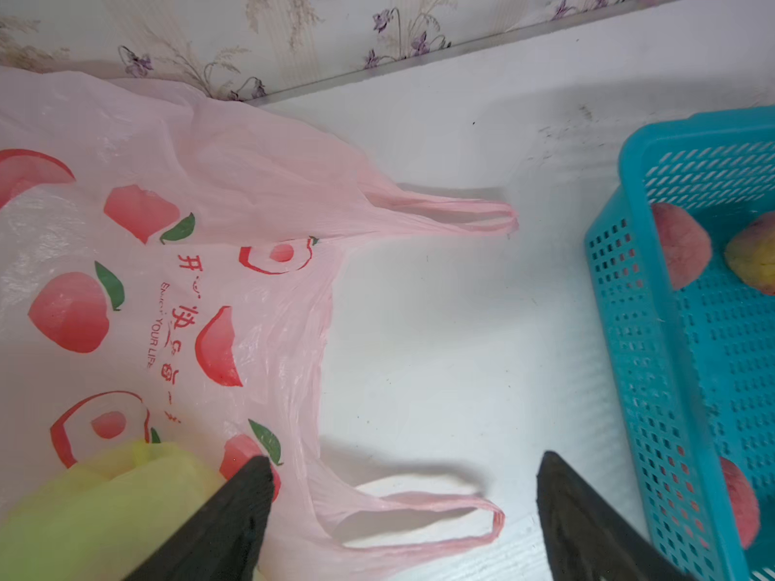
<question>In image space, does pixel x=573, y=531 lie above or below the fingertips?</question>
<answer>Pixel x=573, y=531 appears below the fingertips in the image.</answer>
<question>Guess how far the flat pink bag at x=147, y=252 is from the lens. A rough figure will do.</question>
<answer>It's about 10 inches away.</answer>
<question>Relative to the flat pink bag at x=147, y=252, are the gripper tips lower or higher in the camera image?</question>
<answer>The gripper tips are lower in the camera image.</answer>
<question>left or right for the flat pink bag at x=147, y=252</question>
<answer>Easy: left.</answer>
